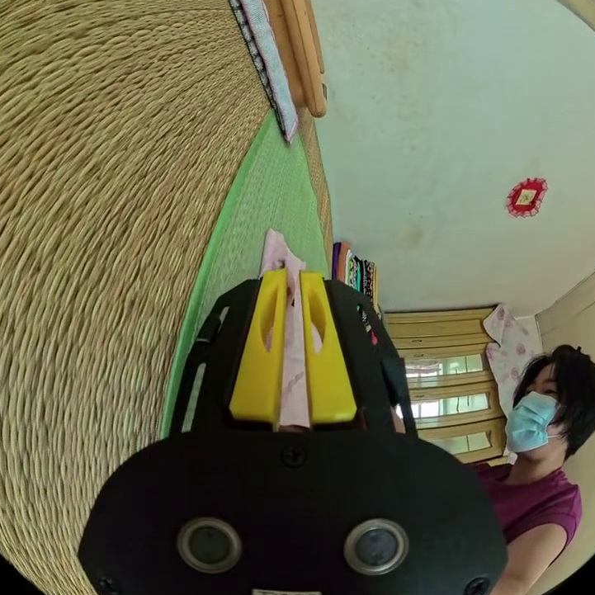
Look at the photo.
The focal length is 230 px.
Let me know the depth of the spot at pixel column 473, row 290. Roughly is fine.
212cm
Which is closer: the spot at pixel column 478, row 377, the spot at pixel column 472, row 214?
the spot at pixel column 472, row 214
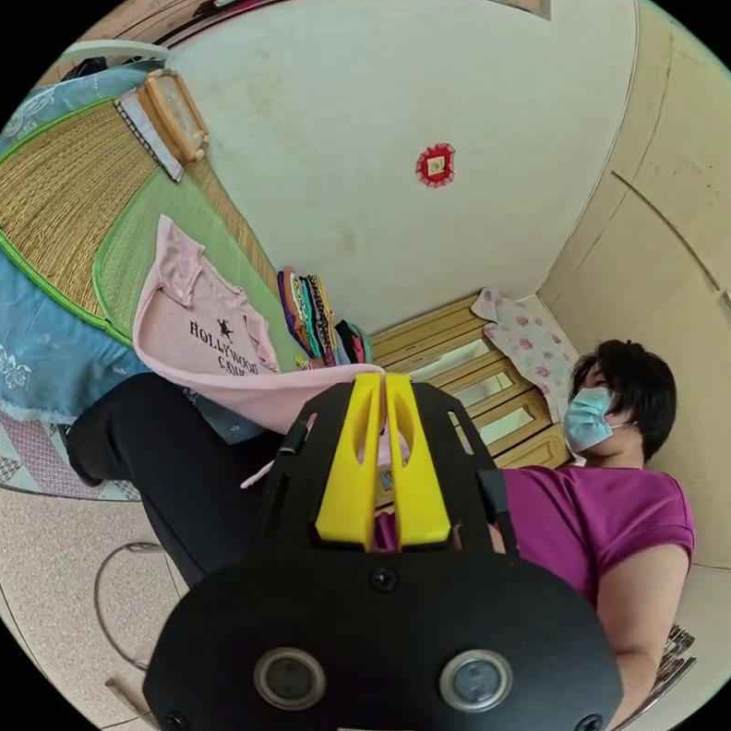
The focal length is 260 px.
Let me know the depth of the spot at pixel column 533, row 398. Roughly is fine.
249cm
Which is closer: the spot at pixel column 210, row 324, the spot at pixel column 574, row 220?
the spot at pixel column 210, row 324
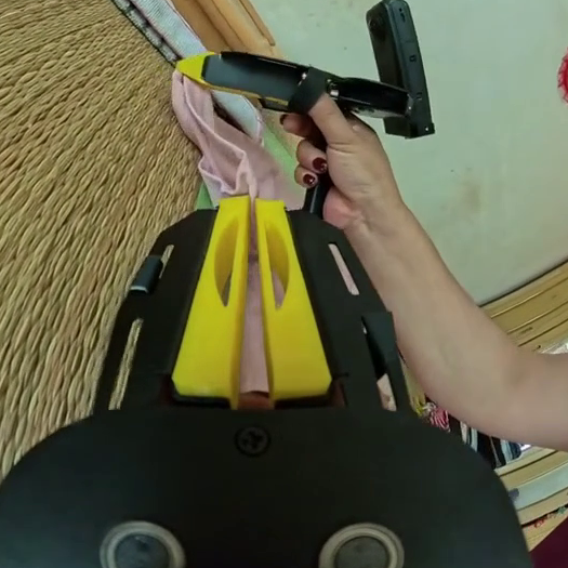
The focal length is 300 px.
Let me know the depth of the spot at pixel column 142, row 0. Roughly is fine.
23cm
Which is closer: the spot at pixel column 467, row 274, the spot at pixel column 263, row 459?
the spot at pixel column 263, row 459
